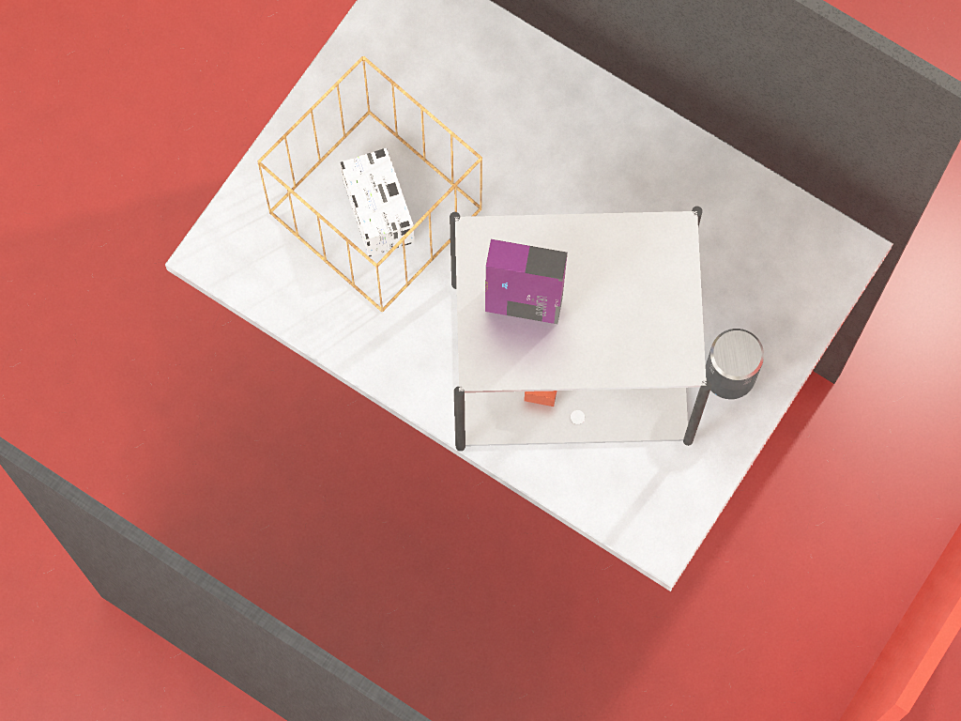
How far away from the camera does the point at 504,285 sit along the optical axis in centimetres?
317.1

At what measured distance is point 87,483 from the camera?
14.746ft

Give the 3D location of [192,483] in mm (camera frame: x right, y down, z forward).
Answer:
(-512, 218, 4495)

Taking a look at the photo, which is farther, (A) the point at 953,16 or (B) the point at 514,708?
(A) the point at 953,16

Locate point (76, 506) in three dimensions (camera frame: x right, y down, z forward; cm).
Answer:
(-54.1, 19.5, 337.7)

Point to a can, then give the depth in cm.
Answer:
[734, 363], 346.3 cm

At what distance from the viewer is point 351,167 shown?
11.721ft

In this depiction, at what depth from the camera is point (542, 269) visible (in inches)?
122.34

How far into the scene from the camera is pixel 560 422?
3544mm

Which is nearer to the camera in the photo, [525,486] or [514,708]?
[525,486]

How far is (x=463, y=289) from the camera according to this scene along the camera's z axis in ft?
10.829

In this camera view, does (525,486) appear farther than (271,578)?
No

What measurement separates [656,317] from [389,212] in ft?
1.539

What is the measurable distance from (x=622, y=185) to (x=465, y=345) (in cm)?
49.3

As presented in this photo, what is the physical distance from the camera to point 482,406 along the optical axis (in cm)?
355.1

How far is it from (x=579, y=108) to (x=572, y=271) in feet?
1.487

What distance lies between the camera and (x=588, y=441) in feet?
11.604

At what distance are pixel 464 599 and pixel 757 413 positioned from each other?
103.5 cm
